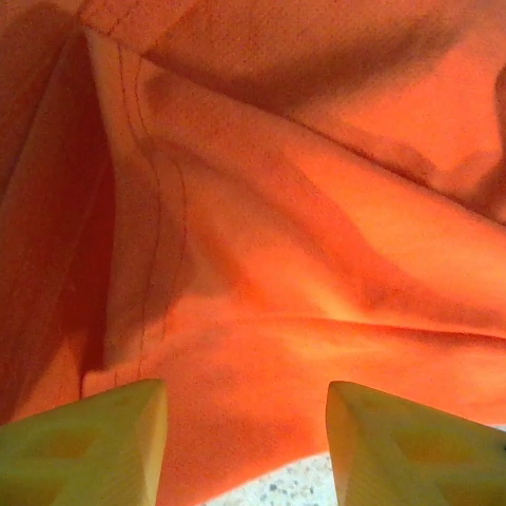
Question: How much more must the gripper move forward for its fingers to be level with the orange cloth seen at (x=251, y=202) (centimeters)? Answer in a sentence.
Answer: Measured along the approach axis, the fingertips are short of the orange cloth seen at (x=251, y=202) by 4.2 cm.

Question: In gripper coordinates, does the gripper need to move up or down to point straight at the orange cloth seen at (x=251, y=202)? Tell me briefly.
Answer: The gripper should go up.

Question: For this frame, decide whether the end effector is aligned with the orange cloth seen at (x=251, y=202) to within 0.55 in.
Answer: no

